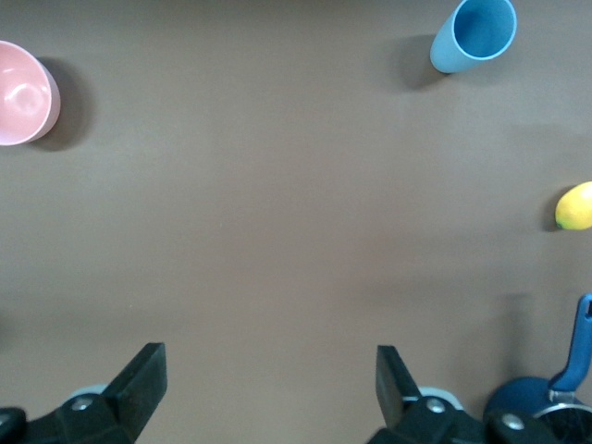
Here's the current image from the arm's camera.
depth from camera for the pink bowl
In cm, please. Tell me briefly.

52.2 centimeters, roughly.

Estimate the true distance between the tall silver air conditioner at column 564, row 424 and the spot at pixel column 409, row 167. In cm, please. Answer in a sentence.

This image doesn't seem to have a tall silver air conditioner in it.

